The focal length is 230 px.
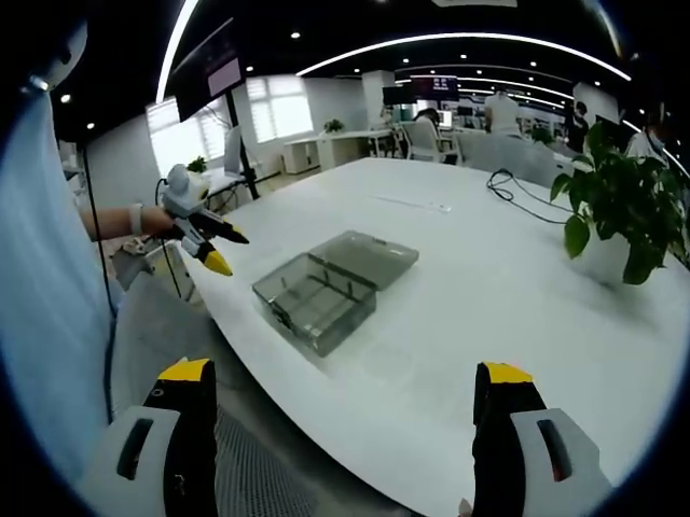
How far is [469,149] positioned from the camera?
1.495 m

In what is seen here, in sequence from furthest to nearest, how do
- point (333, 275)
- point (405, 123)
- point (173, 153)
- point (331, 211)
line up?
point (173, 153), point (405, 123), point (331, 211), point (333, 275)

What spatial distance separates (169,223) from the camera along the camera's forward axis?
0.917 ft

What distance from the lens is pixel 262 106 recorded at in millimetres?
3988

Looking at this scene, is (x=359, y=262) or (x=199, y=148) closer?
(x=359, y=262)

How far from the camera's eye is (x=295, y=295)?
0.375 m

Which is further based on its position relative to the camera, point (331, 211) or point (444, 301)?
point (331, 211)

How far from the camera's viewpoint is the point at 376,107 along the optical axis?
15.186ft

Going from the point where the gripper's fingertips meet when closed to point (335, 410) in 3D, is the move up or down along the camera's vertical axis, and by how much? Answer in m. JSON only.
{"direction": "down", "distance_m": 0.099}

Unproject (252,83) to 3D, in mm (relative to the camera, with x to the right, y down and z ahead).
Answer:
(-2075, -4025, 3590)

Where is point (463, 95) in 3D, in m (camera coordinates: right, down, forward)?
(3.001, -4.314, 4.074)

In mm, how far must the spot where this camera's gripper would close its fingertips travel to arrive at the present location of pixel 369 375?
138

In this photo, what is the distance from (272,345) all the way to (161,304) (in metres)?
0.188

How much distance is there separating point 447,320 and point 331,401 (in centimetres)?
18.7

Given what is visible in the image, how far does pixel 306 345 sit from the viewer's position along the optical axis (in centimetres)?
28.8

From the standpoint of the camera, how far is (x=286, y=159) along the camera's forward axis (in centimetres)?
455.8

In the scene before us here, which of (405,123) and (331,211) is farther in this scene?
(405,123)

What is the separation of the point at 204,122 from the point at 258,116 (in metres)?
1.241

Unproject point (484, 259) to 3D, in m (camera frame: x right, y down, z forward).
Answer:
(0.266, -0.009, 0.380)

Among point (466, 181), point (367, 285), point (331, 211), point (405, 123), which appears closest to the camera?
point (367, 285)

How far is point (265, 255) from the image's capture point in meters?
0.502

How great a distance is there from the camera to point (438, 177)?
0.836 meters

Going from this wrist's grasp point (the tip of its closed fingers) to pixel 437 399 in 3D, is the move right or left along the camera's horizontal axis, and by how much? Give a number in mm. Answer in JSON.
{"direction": "right", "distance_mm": 95}

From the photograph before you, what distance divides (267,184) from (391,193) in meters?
4.207

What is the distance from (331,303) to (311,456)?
22.5cm

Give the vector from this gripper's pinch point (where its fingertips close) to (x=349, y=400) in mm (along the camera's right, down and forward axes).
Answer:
(0, 89, 94)

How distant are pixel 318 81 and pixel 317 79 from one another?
71 millimetres
